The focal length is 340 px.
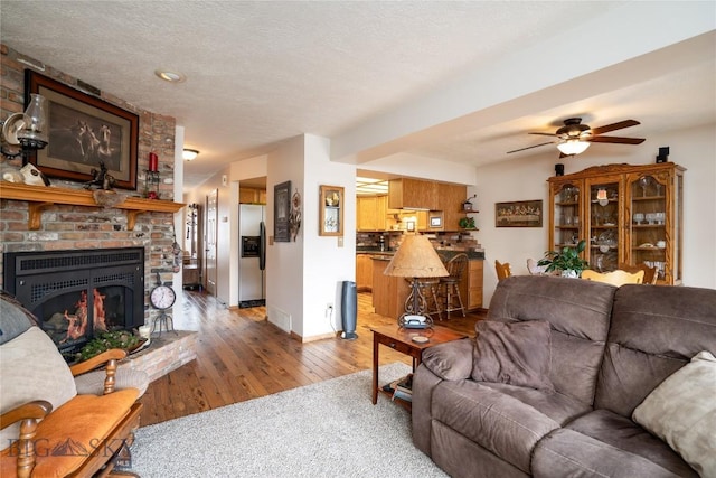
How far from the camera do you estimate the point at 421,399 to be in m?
1.96

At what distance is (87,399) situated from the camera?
1659 millimetres

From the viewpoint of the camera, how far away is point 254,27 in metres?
1.98

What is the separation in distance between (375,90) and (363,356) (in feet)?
8.32

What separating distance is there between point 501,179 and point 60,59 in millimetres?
5539

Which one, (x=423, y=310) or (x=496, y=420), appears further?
(x=423, y=310)

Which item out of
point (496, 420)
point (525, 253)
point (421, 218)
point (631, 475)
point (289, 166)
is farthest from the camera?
point (421, 218)

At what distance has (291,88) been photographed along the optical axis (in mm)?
2791

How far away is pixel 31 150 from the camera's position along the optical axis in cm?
234

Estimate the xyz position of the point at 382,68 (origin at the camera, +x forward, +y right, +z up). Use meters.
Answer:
(2.44, 0.17, 1.21)

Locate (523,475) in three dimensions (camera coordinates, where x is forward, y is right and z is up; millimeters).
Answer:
(1407, 676, -968)

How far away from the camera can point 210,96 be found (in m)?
2.97

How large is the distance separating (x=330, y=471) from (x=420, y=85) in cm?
265

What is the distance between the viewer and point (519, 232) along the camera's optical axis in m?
5.41

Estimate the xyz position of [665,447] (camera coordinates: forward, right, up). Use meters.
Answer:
(1.31, 1.17, -0.80)

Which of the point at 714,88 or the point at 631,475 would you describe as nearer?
the point at 631,475

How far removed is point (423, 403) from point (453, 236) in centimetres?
472

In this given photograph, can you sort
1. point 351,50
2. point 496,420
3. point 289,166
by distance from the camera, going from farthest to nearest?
point 289,166 > point 351,50 > point 496,420

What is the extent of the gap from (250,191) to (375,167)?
277 centimetres

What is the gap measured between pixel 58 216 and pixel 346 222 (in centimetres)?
273

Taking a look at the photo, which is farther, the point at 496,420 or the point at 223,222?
the point at 223,222

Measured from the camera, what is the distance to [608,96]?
9.49 ft

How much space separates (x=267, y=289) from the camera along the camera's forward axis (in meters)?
4.91
